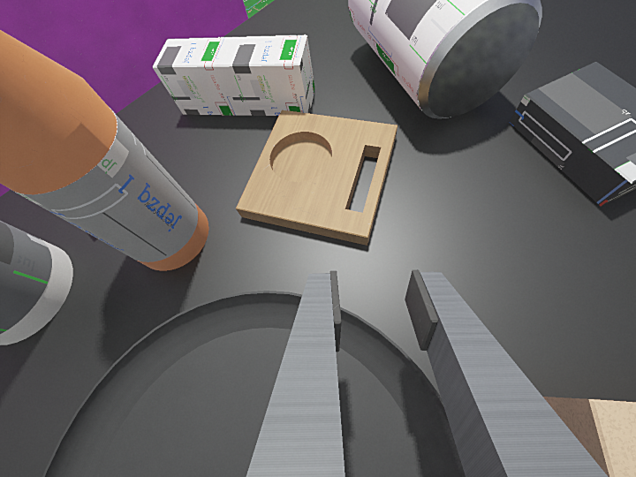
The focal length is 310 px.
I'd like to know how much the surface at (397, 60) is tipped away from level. 90°.
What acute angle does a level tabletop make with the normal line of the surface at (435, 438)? 63°.
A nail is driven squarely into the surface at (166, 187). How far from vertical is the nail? 90°.
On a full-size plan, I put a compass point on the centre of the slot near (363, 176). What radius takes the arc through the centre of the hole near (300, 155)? 4.4 centimetres.
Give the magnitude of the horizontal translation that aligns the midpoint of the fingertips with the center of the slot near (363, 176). 8.3 centimetres.
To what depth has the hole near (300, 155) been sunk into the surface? 0.8 centimetres.
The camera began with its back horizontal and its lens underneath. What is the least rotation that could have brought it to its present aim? 26°.
